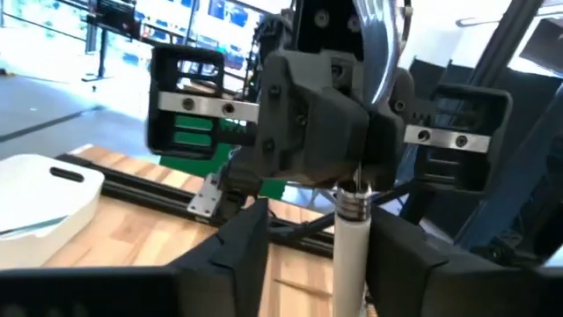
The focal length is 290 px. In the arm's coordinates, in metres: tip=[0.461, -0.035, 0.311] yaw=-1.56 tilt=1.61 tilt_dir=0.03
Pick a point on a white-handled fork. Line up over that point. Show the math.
White-handled fork: at (352, 256)
Going straight down, the gripper lands: below the picture
Offset right in the picture: about 0.012 m
Offset up in the picture: about -0.023 m (measured in the arm's xy plane; from this camera angle, the point appears above the landing spot)
Picture right, in the arm's axes = (cos(yaw), sin(yaw)) = (cos(-1.56), sin(-1.56)) = (0.011, -1.000)
Picture up, in the arm's axes = (-sin(yaw), cos(yaw)) = (1.000, 0.011)
Move = offset right * picture right + offset up * picture up = 0.012 * (0.011, -1.000) + (-0.023) * (1.000, 0.011) = (-0.023, -0.012) m
New position = tip + move = (0.461, -0.035) + (-0.023, -0.012) = (0.438, -0.047) m
Distance to move = sqrt((-0.023)^2 + (-0.012)^2) = 0.026 m
Lined up before moving (within 0.02 m)? 0.026 >= 0.02, so no
